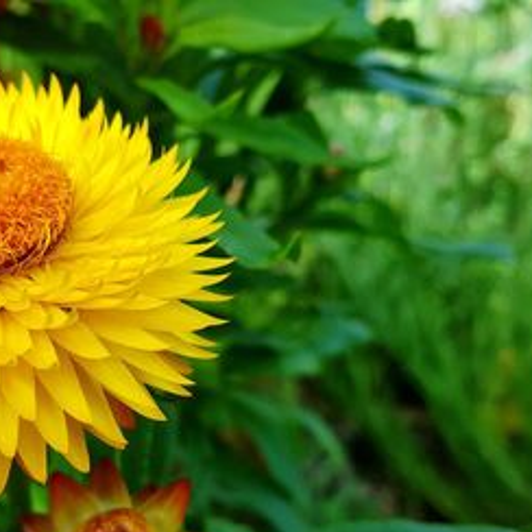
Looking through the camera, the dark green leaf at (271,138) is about 8.8 inches away.
